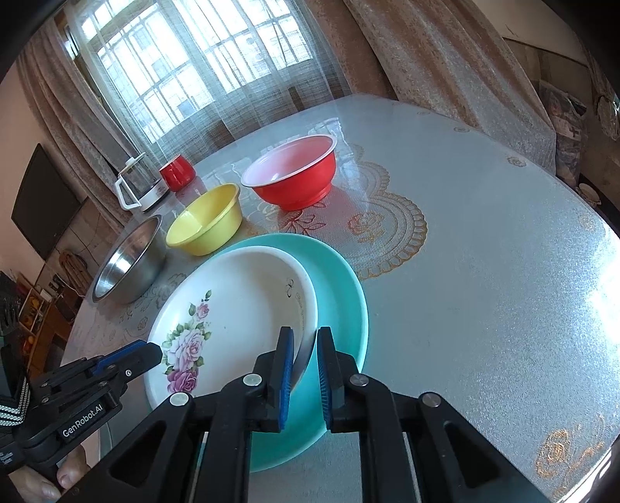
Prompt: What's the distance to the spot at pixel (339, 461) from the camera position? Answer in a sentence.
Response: From the viewpoint of this photo, the spot at pixel (339, 461) is 10 cm away.

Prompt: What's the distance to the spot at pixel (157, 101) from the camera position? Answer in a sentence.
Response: From the viewpoint of this photo, the spot at pixel (157, 101) is 79 cm away.

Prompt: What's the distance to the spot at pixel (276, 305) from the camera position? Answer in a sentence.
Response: From the viewpoint of this photo, the spot at pixel (276, 305) is 17 cm away.

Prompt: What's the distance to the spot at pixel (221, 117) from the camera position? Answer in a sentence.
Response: From the viewpoint of this photo, the spot at pixel (221, 117) is 88 cm away.

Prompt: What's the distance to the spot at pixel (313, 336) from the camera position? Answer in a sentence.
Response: From the viewpoint of this photo, the spot at pixel (313, 336) is 12 cm away.

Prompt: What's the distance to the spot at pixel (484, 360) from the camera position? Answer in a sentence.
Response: From the viewpoint of this photo, the spot at pixel (484, 360) is 10 cm away.

